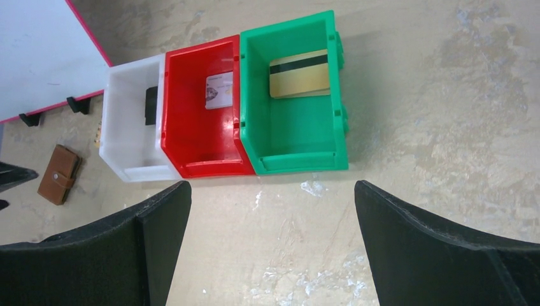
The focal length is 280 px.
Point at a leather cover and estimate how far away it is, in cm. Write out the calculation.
Position in the image: (58, 176)
Edge pixels: (49, 200), (70, 150)
Size in the image = √((70 − 49)² + (200 − 150)²) = 54 px
Real size ≈ 10.7 cm
Depth = focal length × real size ÷ size in the image = 280 × 10.7 ÷ 54 = 55.5 cm
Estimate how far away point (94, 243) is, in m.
0.070
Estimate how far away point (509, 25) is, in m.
0.319
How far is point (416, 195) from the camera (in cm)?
32.8
